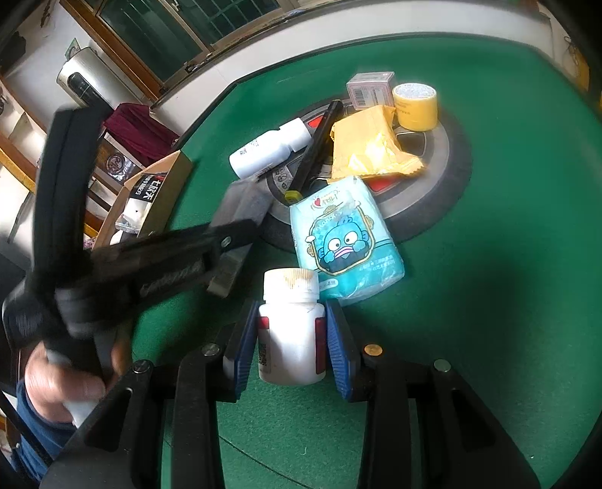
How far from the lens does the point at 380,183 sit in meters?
0.154

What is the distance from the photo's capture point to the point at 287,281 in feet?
0.348

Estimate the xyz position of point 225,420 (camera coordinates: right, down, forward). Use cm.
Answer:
(-4.8, 11.6, 11.6)

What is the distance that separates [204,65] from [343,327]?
1552 millimetres

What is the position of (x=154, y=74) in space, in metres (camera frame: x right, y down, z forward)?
(-1.061, -1.268, 1.131)

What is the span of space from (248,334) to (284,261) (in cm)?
7.5

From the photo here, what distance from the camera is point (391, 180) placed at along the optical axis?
0.152 m

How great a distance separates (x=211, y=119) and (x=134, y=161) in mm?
650

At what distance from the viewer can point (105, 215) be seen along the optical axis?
1295mm

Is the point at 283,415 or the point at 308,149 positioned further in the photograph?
the point at 308,149

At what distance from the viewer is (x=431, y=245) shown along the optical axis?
0.402 ft

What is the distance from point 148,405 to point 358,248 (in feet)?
0.380

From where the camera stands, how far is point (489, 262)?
0.100 m

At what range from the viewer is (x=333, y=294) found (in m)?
0.119

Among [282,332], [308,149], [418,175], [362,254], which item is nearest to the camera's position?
[282,332]

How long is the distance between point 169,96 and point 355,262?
1819 millimetres

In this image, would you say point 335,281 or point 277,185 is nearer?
point 335,281

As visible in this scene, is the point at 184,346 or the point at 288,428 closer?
the point at 288,428

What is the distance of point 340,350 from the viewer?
7.9 cm

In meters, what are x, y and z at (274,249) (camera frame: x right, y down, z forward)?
(-0.019, 0.004, 0.168)

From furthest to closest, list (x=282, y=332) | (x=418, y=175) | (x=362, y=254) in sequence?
1. (x=418, y=175)
2. (x=362, y=254)
3. (x=282, y=332)

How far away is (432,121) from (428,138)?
0.016 m

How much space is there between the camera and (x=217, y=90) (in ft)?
3.855
